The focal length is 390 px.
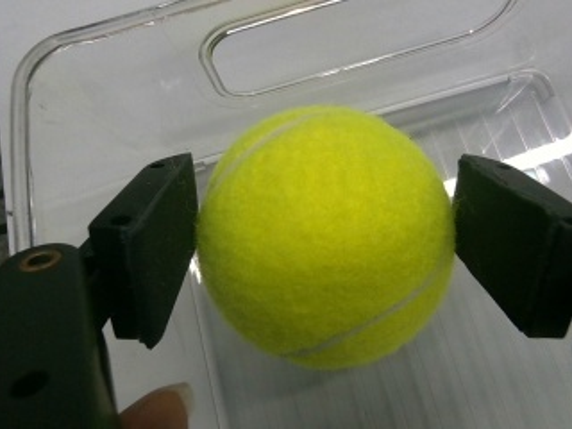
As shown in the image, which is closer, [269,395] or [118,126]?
[269,395]

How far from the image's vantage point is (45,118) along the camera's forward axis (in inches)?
6.86

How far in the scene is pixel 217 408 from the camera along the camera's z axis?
0.444 feet

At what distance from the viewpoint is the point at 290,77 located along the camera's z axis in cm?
15.8

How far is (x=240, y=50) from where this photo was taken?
0.166 metres

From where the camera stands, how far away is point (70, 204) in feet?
0.535

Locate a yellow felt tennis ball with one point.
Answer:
(322, 236)

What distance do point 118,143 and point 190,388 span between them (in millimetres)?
103

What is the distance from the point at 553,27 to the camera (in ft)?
0.481

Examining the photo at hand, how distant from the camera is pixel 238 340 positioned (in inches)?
5.47

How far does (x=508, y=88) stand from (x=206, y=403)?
161mm

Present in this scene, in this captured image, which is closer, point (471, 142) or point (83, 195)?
point (471, 142)

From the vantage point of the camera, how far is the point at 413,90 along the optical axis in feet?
0.487

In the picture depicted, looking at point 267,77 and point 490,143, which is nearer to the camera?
point 490,143

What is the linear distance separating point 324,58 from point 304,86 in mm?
15

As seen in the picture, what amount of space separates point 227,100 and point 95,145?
60 millimetres

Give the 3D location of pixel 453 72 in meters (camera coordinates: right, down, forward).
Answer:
(0.065, -0.055, 0.148)

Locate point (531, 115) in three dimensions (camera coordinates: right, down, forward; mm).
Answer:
(92, -37, 141)
